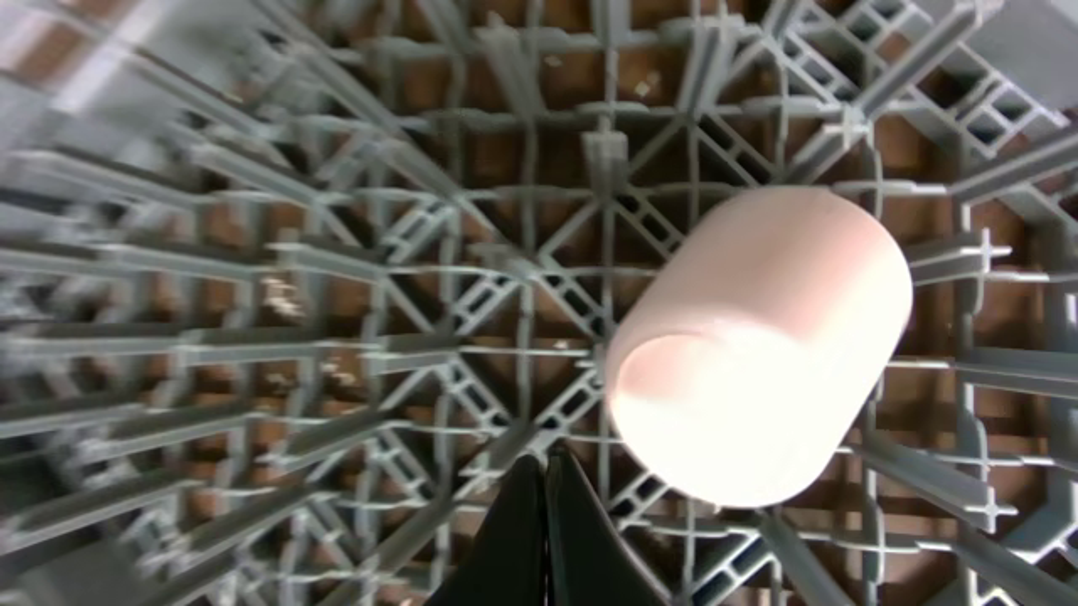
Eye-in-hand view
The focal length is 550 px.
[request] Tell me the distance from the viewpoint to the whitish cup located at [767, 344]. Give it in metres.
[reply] about 0.143 metres
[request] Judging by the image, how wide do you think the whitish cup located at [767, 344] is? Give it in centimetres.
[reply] about 6.8 centimetres
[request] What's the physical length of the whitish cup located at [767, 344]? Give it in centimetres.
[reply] about 10.5 centimetres
